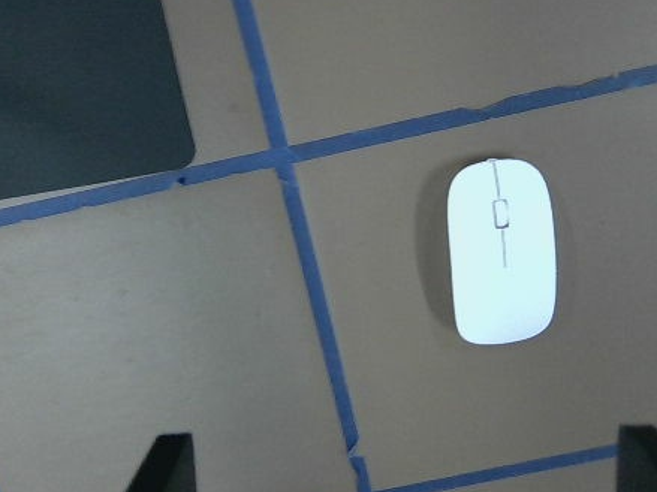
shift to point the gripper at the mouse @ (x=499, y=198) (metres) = right by 0.069; up by 0.035
